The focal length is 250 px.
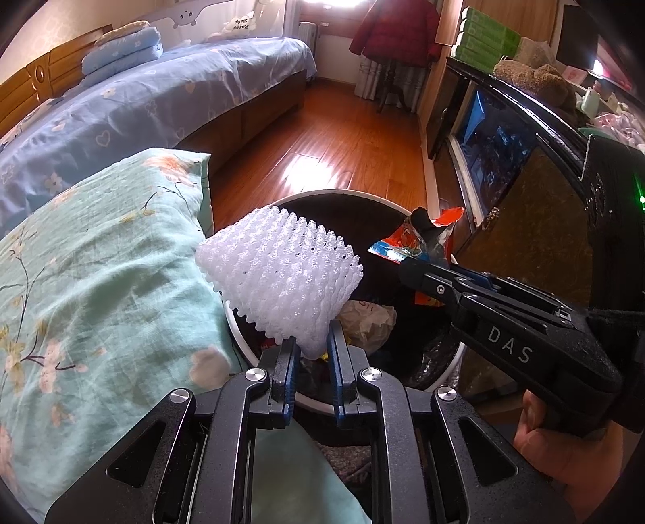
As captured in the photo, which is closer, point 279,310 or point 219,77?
point 279,310

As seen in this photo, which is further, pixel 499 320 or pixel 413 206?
pixel 413 206

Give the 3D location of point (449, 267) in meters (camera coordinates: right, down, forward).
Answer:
(0.093, 0.001, 0.148)

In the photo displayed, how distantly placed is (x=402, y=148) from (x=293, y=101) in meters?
0.72

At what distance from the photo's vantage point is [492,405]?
0.28 m

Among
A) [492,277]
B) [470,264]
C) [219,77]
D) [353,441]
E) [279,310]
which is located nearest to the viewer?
[279,310]

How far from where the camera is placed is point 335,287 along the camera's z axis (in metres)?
0.11

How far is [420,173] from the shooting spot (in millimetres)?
1152

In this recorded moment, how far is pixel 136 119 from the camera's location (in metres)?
0.40

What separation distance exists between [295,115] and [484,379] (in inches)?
63.74

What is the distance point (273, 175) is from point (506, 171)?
0.85 m

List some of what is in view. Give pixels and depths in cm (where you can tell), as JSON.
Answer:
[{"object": "blue sheet", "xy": [133, 105], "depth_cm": 37.8}, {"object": "wrappers", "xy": [423, 238], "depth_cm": 15.5}, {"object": "green floral pillow", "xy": [93, 274]}, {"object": "dark cabinet", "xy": [536, 210]}, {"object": "white foam fruit net", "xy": [278, 277]}, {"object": "round white-rimmed bin", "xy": [238, 327], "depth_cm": 14.9}]

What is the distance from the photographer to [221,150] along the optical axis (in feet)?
2.76

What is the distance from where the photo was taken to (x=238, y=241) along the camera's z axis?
0.10 meters

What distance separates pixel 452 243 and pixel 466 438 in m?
0.13

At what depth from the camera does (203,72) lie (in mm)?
536

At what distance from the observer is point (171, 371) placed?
0.369 ft

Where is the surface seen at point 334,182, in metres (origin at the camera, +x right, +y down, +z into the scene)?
(0.102, -0.344, 1.002)
